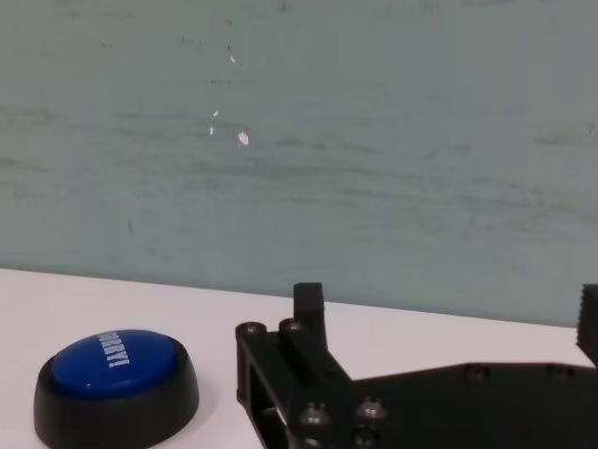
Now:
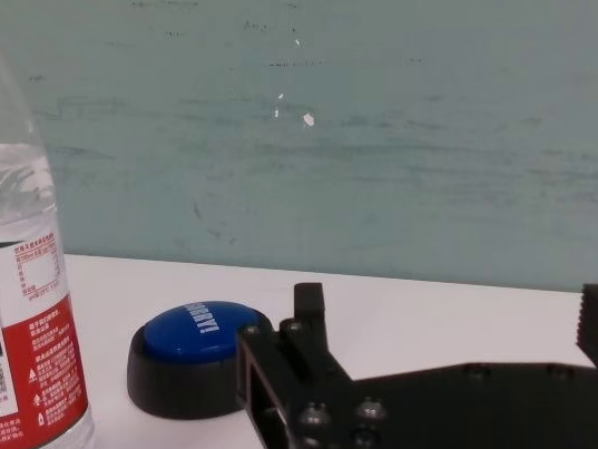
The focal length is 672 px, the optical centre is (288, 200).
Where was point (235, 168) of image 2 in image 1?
[168, 185]
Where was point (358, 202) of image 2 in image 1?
[291, 223]
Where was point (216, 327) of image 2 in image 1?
[126, 360]
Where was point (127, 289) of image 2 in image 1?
[51, 308]
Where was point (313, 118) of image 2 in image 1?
[248, 137]
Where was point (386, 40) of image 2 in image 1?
[321, 62]
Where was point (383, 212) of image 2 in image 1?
[317, 234]
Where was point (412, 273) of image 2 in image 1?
[345, 296]
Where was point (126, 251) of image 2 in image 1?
[56, 266]
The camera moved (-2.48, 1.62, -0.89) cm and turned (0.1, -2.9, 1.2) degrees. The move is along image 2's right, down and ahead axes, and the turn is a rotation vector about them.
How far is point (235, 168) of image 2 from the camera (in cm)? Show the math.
Match in image 1: (168, 185)
Lens distortion: small
Without the rotation = (168, 185) rotated by (-0.1, 2.9, -1.2) degrees = (203, 188)
Shift in x = 203 - 235 = -32 px
Pixels from centre = 203 - 288 = -85 px
Depth = (focal length × move right - pixels from centre × move ahead) / shift = (672 × (-2.48) - (-85) × (-0.89)) / (-32) = (-1666.56 - 75.65) / (-32) = -1742.21 / (-32) = 54.4 cm
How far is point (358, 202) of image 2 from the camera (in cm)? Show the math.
Match in image 1: (291, 223)
Lens distortion: small
Without the rotation = (291, 223) rotated by (-0.1, 2.9, -1.2) degrees = (326, 224)
Shift in x = 326 - 358 = -32 px
Pixels from centre = 326 - 288 = 38 px
Depth = (focal length × move right - pixels from centre × move ahead) / shift = (672 × (-2.48) - 38 × (-0.89)) / (-32) = (-1666.56 - (-33.82)) / (-32) = -1632.74 / (-32) = 51.0 cm
